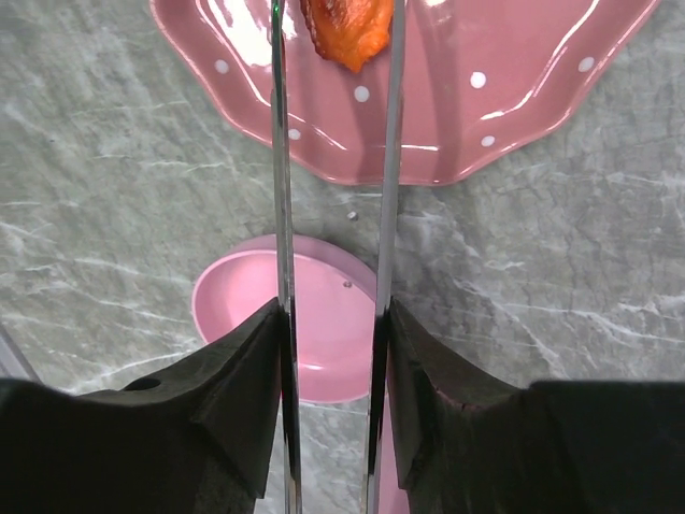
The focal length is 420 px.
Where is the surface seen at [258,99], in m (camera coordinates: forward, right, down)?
(0.190, -0.038, -0.071)

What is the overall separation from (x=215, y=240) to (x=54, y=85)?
110 mm

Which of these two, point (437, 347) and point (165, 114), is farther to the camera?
point (165, 114)

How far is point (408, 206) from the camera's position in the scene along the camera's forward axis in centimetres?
21.7

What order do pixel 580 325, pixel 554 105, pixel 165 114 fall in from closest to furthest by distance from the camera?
pixel 554 105
pixel 165 114
pixel 580 325

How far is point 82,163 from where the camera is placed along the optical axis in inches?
9.05

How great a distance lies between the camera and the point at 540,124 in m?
0.171

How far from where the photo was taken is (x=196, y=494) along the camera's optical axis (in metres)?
0.069

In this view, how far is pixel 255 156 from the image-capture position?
0.215 metres

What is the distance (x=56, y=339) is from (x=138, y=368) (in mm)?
59

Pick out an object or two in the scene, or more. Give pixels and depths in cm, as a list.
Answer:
- pink dotted plate (503, 95): 17.8 cm

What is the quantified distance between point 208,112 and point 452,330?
177mm

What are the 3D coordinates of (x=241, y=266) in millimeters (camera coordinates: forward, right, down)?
(222, -53, 5)

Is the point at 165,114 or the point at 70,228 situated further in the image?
the point at 70,228

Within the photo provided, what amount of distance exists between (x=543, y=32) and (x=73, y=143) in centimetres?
23.3

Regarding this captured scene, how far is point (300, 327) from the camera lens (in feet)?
0.824

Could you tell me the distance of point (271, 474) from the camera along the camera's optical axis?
1.062ft

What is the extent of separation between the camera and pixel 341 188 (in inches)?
8.55
